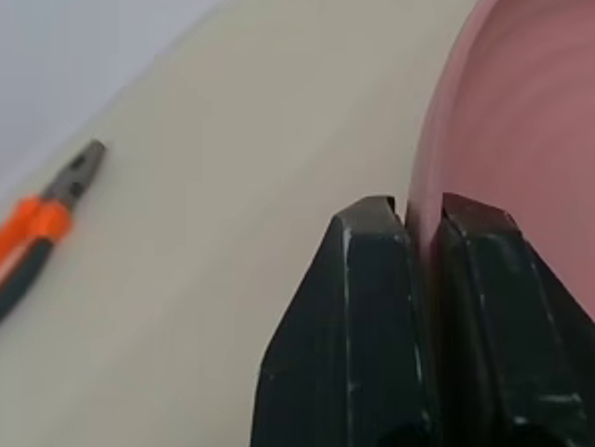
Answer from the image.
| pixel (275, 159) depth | 18.2 inches |
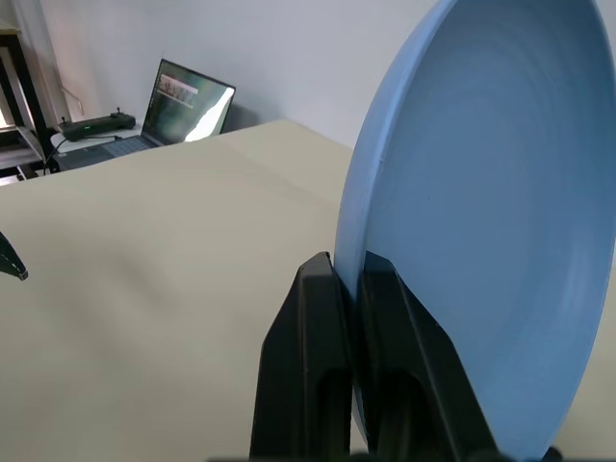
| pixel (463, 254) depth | 5.7 inches |
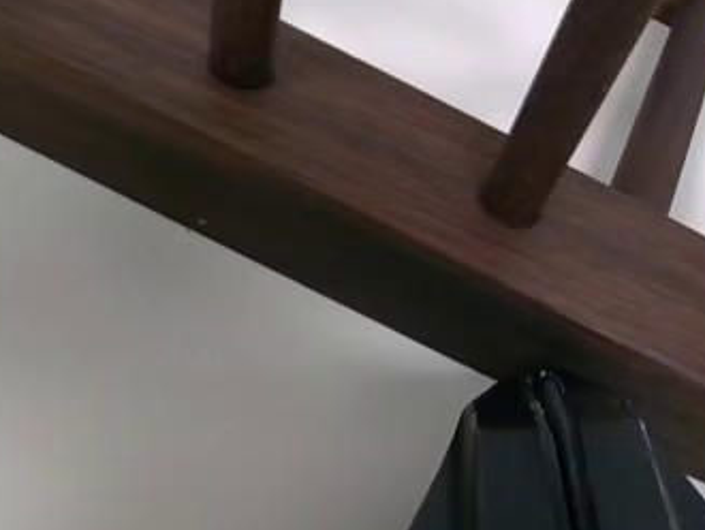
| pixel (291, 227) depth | 4.0 inches |
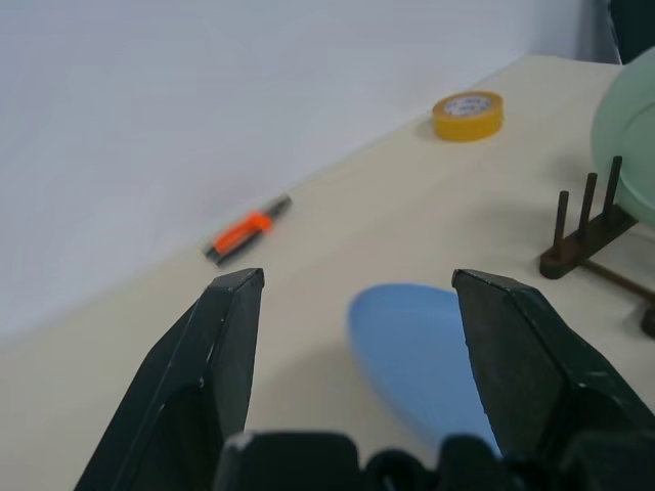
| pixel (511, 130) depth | 24.0 inches |
